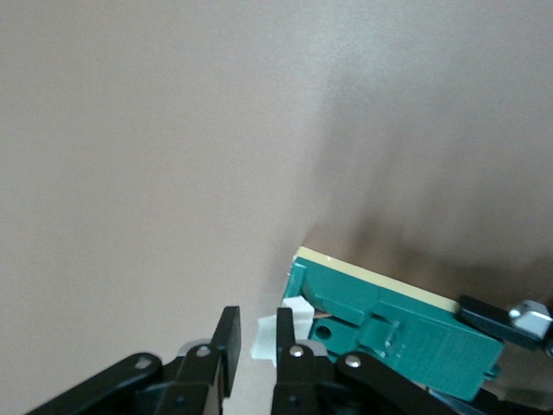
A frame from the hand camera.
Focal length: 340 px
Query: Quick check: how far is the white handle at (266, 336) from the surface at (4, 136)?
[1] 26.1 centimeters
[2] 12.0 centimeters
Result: 1
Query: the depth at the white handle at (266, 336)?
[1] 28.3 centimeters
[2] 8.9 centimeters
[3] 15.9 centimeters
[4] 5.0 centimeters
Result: 3
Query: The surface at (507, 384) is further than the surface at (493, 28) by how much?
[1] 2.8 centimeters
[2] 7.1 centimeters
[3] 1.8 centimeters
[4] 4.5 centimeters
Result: 4
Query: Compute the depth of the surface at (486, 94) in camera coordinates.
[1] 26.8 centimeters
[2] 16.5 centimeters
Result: 2
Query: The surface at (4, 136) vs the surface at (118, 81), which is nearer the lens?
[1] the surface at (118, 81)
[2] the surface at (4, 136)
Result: 1
